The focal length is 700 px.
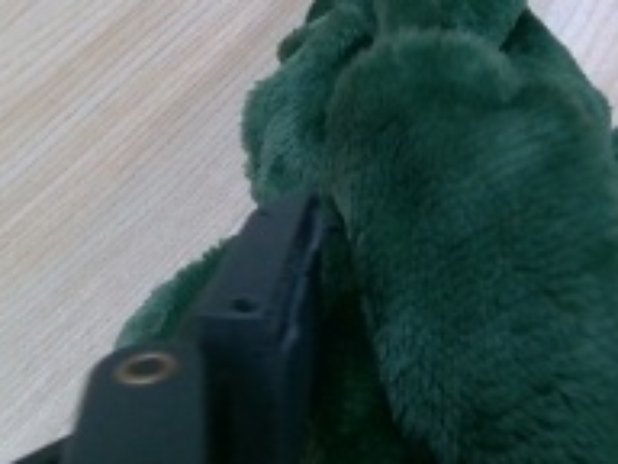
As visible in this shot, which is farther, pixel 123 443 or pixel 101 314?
pixel 101 314

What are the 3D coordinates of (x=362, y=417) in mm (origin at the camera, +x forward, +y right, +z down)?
(88, 7, 23)

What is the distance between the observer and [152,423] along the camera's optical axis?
63 mm

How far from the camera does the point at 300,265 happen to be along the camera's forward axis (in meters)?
0.09

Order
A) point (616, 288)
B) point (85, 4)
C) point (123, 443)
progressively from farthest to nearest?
point (85, 4) → point (616, 288) → point (123, 443)

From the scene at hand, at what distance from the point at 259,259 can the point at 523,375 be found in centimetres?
3.4

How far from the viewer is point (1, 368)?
199 millimetres

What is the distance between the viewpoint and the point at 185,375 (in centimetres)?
6.9

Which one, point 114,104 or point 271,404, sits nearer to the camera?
point 271,404

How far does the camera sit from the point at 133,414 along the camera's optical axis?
0.06 meters

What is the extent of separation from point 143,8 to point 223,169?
6.1cm

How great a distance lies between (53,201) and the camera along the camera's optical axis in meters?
0.21

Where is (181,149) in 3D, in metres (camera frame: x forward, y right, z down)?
(0.210, -0.037, -0.024)

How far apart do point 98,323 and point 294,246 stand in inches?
4.94

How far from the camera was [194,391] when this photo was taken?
0.07 meters

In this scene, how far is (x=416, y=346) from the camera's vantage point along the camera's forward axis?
8.4 centimetres

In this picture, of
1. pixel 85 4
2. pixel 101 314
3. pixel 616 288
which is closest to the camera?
pixel 616 288

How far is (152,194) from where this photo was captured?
20.7cm

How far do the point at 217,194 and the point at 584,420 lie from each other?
14.6 cm

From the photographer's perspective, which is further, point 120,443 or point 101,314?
point 101,314

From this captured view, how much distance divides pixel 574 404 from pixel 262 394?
34 millimetres

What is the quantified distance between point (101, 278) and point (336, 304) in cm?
12.3

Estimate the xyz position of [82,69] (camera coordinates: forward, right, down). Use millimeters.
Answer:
(220, -68, -50)
